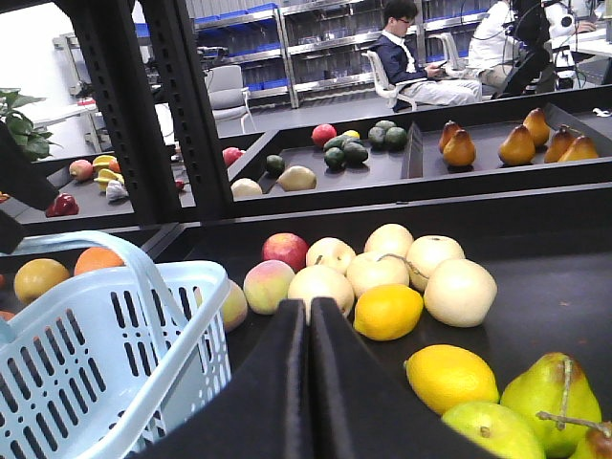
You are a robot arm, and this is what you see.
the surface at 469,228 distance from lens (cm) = 78.5
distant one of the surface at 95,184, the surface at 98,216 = surface at 95,184
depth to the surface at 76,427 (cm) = 49.6
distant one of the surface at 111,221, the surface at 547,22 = surface at 547,22
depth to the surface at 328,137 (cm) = 150.3
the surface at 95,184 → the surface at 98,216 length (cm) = 66.9
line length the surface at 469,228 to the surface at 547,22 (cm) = 173.5
